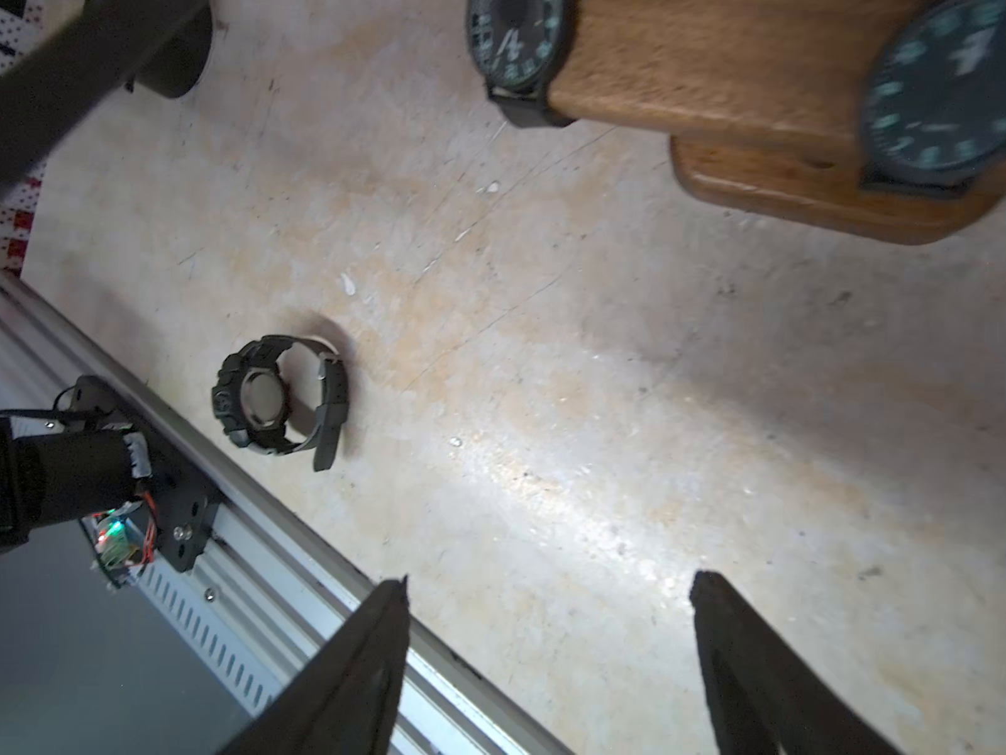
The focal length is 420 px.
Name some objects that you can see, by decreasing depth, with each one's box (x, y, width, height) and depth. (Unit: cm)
black wristwatch: [212, 335, 137, 136], 26.5 cm
black wristwatch: [467, 0, 108, 128], 14.8 cm

